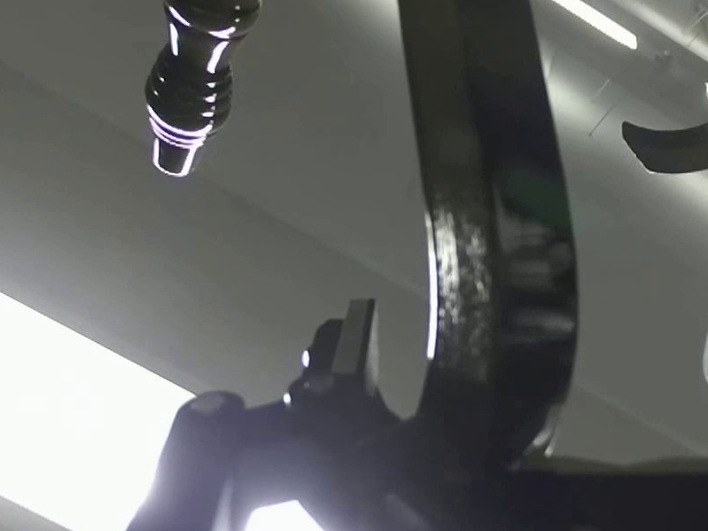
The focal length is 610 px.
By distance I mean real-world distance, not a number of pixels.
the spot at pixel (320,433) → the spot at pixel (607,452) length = 1162mm
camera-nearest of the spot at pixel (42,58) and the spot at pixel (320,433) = The spot at pixel (320,433)
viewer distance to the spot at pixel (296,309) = 1048mm
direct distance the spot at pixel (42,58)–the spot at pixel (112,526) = 1472mm
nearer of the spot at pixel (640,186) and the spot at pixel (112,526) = The spot at pixel (112,526)
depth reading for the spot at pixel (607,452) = 1113mm
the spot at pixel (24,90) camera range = 1139mm
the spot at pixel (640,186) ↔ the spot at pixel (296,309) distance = 2496mm
